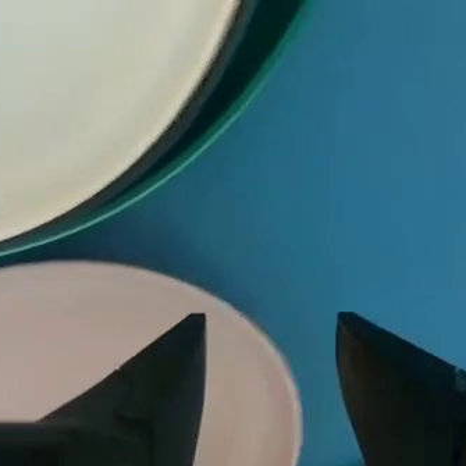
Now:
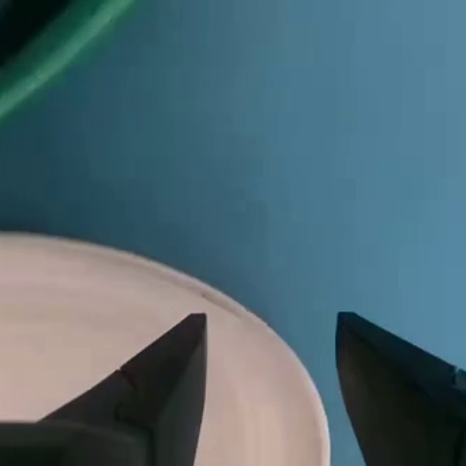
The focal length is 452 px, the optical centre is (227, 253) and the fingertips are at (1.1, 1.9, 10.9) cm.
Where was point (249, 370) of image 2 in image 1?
[240, 371]
